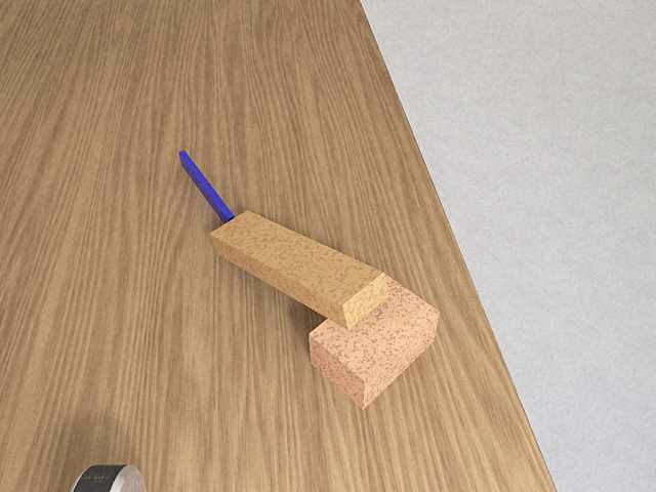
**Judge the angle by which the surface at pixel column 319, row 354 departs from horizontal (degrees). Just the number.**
90

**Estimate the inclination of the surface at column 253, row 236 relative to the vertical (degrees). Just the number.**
75

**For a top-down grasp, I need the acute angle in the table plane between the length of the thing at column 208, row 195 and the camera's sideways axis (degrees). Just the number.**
58

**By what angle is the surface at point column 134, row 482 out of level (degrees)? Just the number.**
90

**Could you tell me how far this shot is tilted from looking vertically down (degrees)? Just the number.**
44

